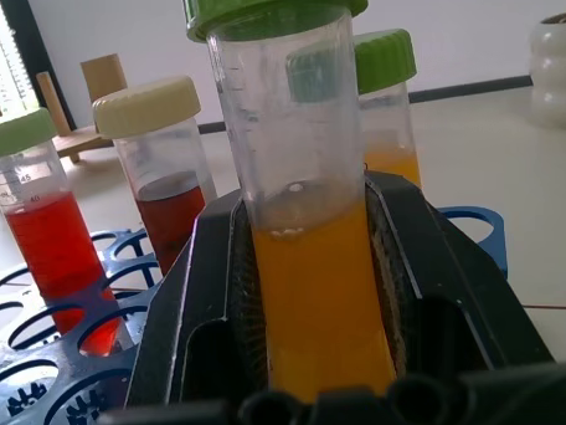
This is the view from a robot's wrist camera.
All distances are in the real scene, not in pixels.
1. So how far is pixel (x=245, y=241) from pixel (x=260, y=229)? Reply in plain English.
Close to 3 millimeters.
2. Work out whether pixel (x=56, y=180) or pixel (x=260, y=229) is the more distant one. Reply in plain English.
Pixel (x=56, y=180) sits farther back.
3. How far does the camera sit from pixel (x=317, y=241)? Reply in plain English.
I'd say 83 millimeters.
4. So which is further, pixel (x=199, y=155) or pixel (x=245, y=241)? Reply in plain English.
The more distant is pixel (x=199, y=155).
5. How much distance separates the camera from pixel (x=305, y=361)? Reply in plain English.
It's about 92 millimeters away.
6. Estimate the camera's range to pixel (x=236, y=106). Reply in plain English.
80 millimeters, roughly.
